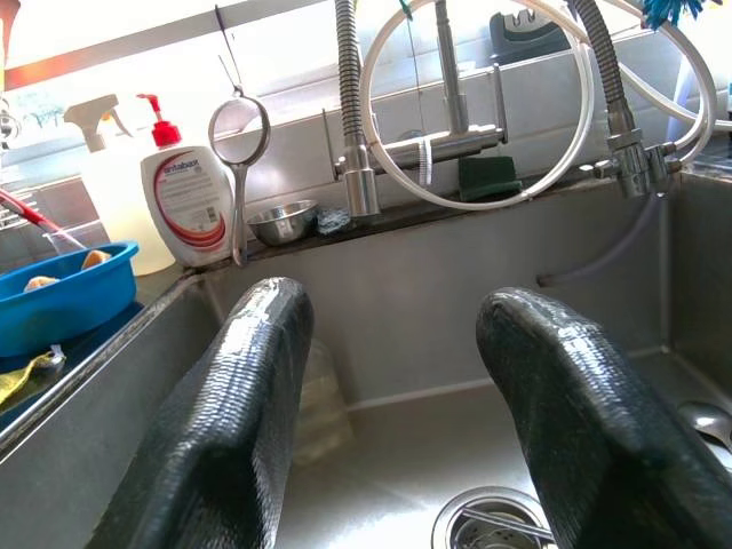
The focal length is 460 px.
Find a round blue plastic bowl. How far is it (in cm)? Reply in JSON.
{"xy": [52, 313], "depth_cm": 36.5}
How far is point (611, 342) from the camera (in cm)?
6.8
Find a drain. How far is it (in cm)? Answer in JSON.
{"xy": [455, 531], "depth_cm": 40.3}
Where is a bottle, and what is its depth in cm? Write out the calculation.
Pixel: (187, 185)
Opposite edges: (156, 96), (211, 262)
Size in the image = √((211 - 156)² + (262 - 96)²) = 175 px
Physical size ≈ 18.8 cm
Depth = focal length · physical size / size in the image = 460 · 18.8 / 175 = 49.4 cm
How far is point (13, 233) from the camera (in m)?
0.533
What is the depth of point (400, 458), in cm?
49.7
